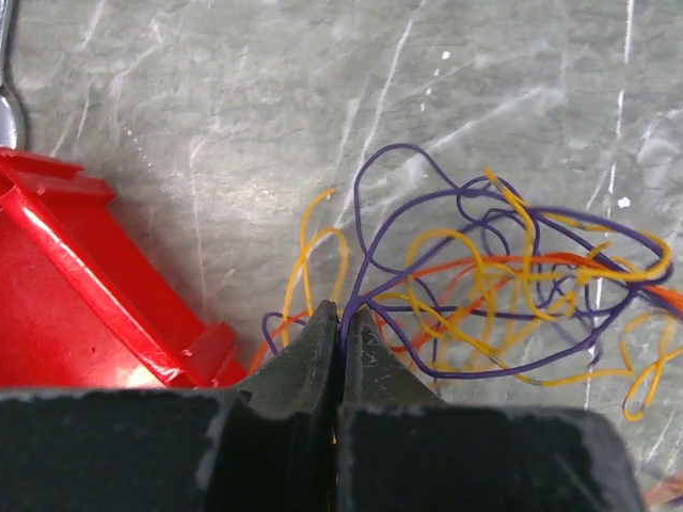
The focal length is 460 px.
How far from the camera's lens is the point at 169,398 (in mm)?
35

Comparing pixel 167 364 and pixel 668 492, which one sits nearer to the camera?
pixel 167 364

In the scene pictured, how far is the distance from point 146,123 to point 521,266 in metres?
0.207

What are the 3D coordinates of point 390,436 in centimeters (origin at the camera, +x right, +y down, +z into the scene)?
(0.3, 1.3, 3.2)

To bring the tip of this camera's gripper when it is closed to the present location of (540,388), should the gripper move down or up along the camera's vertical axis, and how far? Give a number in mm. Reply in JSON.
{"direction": "down", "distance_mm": 57}

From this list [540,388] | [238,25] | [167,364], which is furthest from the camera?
[540,388]

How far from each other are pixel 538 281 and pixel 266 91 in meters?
0.175

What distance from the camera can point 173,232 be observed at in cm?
23.5

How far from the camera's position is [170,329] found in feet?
0.632

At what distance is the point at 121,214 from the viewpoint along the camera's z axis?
233 millimetres

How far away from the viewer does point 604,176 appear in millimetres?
246

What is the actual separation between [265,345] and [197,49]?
15.1 cm

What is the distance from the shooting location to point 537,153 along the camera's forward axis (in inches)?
9.55

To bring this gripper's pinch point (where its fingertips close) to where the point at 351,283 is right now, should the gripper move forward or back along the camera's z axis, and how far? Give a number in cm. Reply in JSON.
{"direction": "forward", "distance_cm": 9.3}

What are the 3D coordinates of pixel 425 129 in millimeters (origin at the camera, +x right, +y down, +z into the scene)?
(44, -66, 238)

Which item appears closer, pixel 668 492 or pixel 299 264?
pixel 299 264

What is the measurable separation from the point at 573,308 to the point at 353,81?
172 mm

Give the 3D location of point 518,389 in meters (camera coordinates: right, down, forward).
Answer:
(0.099, 0.075, 0.252)

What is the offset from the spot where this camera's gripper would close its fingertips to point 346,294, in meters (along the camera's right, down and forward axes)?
(0.000, 0.002, 0.093)

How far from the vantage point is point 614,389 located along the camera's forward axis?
0.256 meters

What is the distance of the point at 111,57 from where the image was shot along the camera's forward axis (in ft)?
0.746

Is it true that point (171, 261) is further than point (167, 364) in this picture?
Yes

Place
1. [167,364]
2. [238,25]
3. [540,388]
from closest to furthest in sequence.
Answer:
[167,364], [238,25], [540,388]

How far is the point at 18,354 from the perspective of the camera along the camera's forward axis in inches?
9.17

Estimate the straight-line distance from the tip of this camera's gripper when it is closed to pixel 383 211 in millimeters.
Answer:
102

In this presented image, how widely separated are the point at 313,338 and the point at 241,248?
13.8 centimetres

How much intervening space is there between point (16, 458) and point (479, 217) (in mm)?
235
